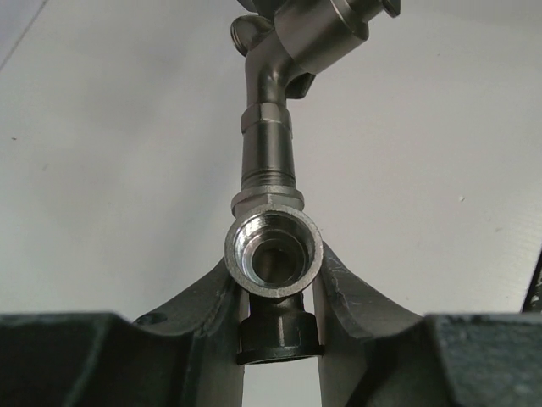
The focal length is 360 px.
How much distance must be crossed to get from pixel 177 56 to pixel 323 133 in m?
0.221

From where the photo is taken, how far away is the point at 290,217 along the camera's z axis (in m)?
0.115

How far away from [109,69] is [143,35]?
63mm

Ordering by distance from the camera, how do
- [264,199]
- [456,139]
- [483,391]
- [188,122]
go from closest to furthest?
1. [483,391]
2. [264,199]
3. [456,139]
4. [188,122]

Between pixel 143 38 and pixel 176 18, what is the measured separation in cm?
5.1

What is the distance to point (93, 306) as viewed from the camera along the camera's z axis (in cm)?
38.4

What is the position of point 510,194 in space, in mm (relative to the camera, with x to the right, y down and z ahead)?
(208, -8, 305)

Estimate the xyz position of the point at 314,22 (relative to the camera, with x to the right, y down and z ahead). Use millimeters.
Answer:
(17, -70, 141)

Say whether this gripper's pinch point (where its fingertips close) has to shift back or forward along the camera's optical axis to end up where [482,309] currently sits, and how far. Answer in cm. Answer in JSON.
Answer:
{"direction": "forward", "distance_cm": 13.6}

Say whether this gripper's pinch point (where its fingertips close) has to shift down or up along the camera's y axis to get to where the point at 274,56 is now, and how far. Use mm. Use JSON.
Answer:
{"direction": "up", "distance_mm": 80}

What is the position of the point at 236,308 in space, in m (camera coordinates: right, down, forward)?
(-0.009, 0.029, 0.101)

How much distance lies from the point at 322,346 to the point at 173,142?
0.352 meters

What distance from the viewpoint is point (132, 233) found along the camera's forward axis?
398mm

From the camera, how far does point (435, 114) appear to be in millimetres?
345

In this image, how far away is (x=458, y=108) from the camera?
341 millimetres

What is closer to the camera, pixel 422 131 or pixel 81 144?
pixel 422 131

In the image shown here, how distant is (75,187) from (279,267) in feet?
1.300

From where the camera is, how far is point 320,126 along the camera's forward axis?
0.375m

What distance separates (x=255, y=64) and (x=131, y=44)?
0.403 m

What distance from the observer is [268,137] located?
140 millimetres

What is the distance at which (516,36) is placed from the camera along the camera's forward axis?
346 mm

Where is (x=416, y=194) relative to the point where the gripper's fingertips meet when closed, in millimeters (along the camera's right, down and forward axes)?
(128, -26, 178)

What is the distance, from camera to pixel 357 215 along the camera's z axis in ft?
1.105

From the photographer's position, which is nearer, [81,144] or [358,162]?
[358,162]

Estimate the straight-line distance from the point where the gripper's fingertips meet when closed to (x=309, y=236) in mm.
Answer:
37

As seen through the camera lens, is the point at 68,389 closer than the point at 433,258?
Yes

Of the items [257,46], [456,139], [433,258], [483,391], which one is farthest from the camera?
[456,139]
